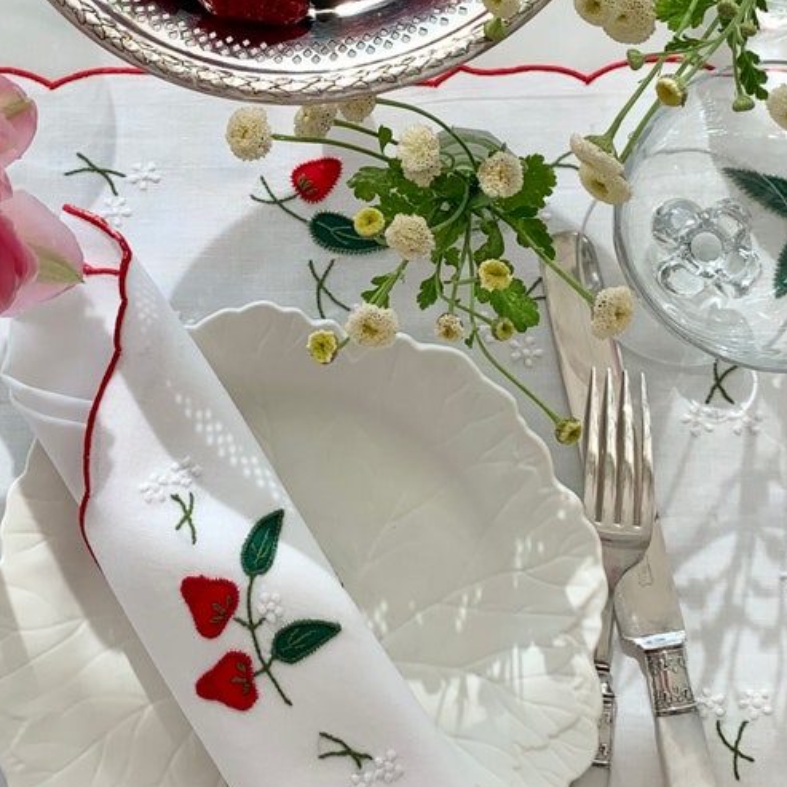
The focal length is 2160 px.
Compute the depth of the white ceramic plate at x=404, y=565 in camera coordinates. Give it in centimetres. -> I'd say 63.8 cm.
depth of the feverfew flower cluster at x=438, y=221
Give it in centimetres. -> 57.2 cm or so.
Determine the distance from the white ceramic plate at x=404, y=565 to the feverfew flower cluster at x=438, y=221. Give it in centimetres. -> They're about 12.2 cm apart.
